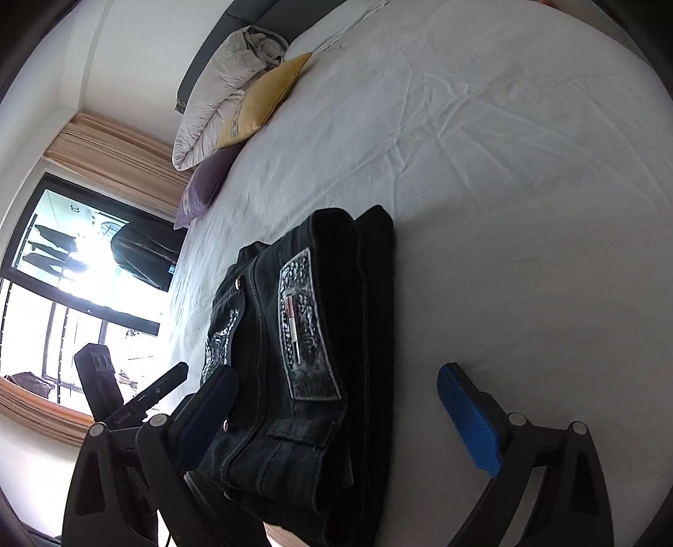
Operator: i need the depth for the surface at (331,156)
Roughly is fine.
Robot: around 0.25 m
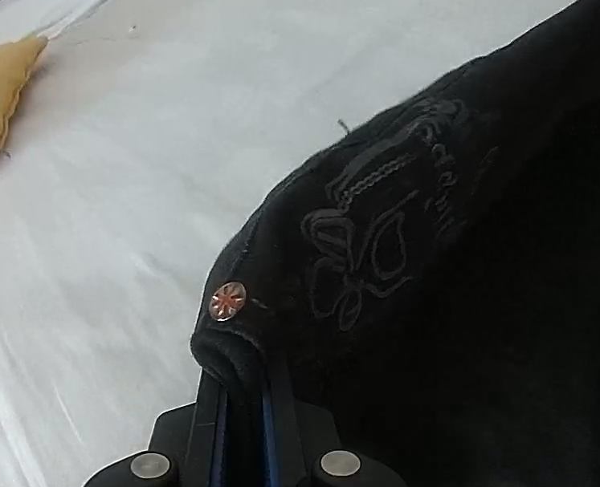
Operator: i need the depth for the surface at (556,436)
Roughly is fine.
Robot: around 0.18 m
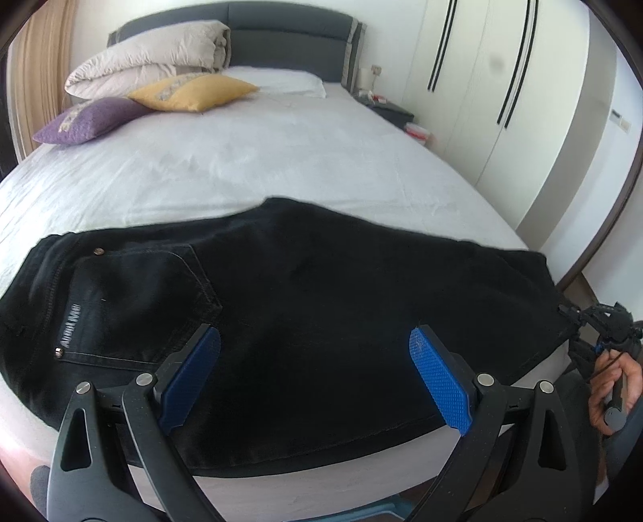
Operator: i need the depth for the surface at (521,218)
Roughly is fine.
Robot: around 0.99 m
